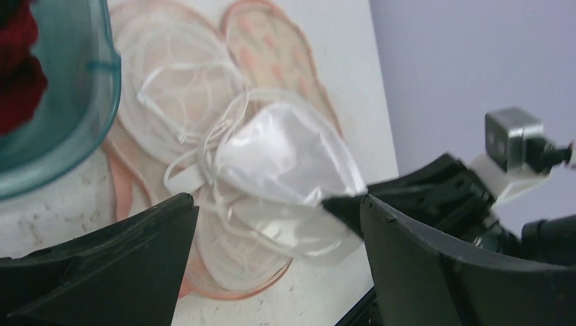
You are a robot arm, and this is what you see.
At what distance from the camera does the surface at (x=461, y=288) appear (metres)? Digits only. 0.061
Tell me which of the surface at (x=352, y=102) and the surface at (x=109, y=300) sits nearer to the lens. surface at (x=109, y=300)
Along the viewing direction, how far away is the surface at (x=138, y=181) (metres)? Digits only. 0.271
